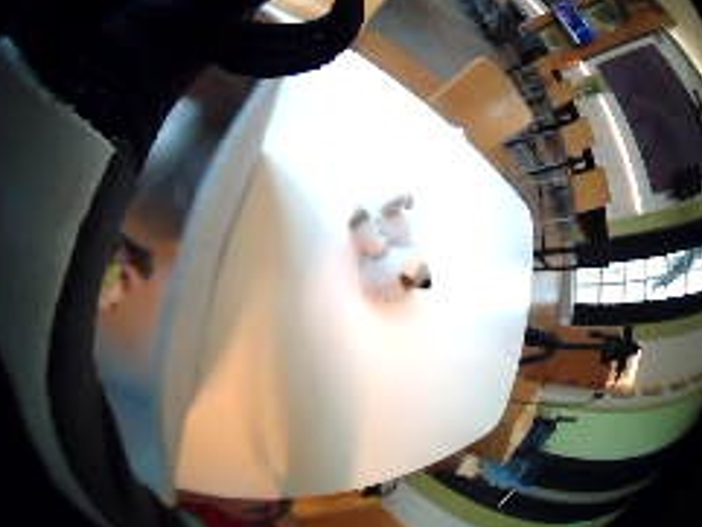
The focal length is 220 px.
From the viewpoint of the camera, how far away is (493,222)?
473mm

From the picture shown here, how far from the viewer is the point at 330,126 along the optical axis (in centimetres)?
27.4

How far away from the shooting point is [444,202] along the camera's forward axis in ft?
1.247

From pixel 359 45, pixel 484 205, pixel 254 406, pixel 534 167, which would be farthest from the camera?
pixel 534 167

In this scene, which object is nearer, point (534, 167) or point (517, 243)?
point (517, 243)

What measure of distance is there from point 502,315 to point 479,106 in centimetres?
74.5

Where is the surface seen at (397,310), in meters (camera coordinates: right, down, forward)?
(0.069, 0.070, 0.322)

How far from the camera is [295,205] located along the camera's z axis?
0.827ft

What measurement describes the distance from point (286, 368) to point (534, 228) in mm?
3568

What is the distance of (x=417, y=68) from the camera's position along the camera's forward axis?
1.590 metres

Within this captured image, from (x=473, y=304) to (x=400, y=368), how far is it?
213 mm

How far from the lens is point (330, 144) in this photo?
27.3 cm

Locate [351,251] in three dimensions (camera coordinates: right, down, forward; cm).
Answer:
(0.0, -1.5, 28.5)

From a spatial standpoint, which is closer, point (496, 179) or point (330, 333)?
point (330, 333)

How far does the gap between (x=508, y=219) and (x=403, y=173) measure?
396 millimetres

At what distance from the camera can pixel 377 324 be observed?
30.5 centimetres

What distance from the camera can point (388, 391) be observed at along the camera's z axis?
1.035 ft

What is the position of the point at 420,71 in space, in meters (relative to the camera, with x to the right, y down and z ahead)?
(0.714, -1.861, 1.602)

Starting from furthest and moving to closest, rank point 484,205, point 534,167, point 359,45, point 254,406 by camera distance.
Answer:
1. point 534,167
2. point 359,45
3. point 484,205
4. point 254,406

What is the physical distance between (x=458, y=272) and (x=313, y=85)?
1.333 feet

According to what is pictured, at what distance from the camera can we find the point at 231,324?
0.217 metres

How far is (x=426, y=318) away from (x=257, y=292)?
0.870 ft
